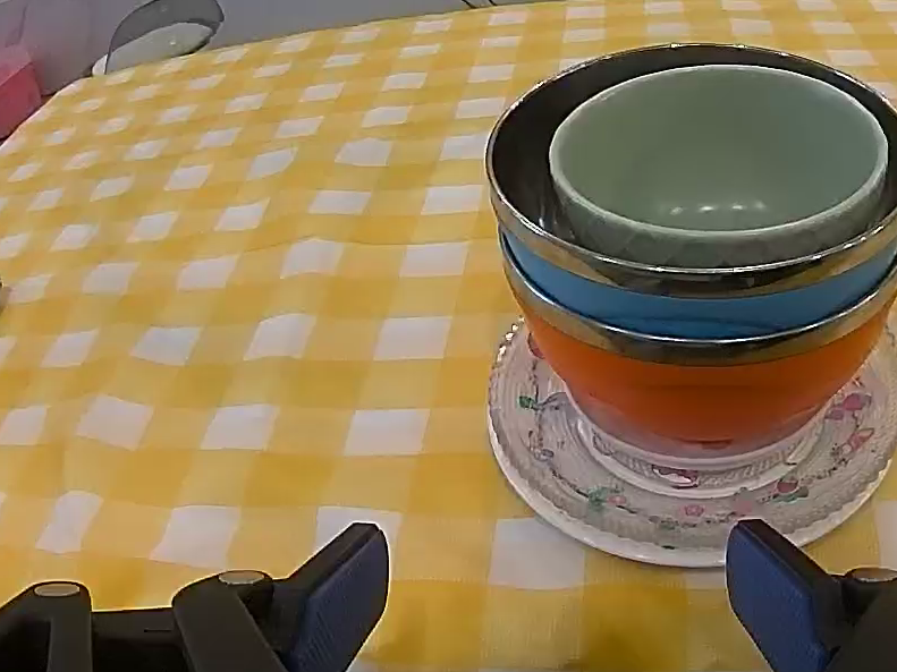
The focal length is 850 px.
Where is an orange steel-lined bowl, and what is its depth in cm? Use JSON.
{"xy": [707, 391], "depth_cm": 21.9}
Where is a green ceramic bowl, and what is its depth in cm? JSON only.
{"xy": [687, 166], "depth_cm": 24.7}
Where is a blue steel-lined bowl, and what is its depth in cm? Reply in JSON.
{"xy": [756, 314], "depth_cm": 20.0}
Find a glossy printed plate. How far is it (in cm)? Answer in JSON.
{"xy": [599, 488], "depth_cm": 26.6}
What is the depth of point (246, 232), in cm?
41.9
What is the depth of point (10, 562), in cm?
26.5
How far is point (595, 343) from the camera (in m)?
0.22
